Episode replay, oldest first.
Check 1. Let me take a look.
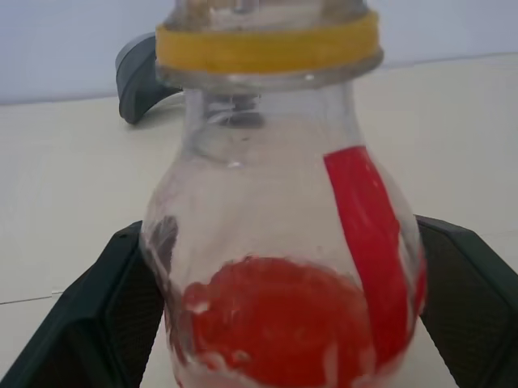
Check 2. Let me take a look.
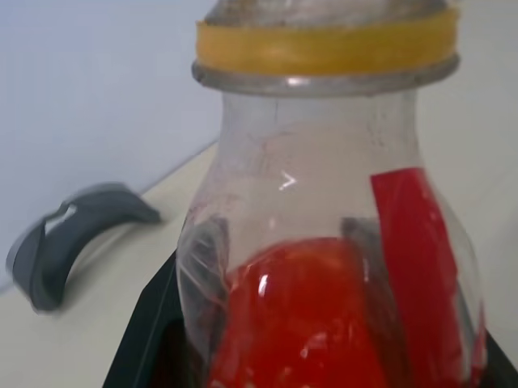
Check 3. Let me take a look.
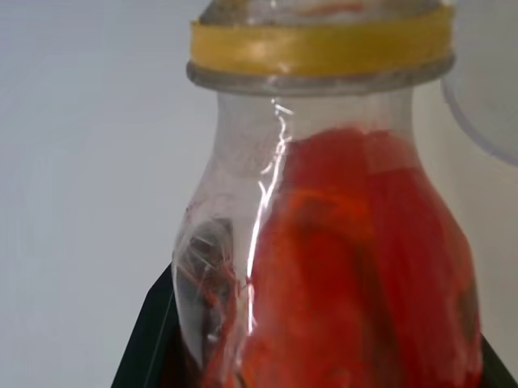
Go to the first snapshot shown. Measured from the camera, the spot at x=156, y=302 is 8.2cm away.
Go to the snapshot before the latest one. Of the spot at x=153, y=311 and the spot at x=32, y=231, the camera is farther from the spot at x=32, y=231.
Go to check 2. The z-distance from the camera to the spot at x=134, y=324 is 6.6cm.
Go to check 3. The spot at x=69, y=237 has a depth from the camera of 26.7cm.
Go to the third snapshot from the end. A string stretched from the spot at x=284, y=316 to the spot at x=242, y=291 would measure 1.1cm.
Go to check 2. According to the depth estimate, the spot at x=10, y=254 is 38.1cm from the camera.
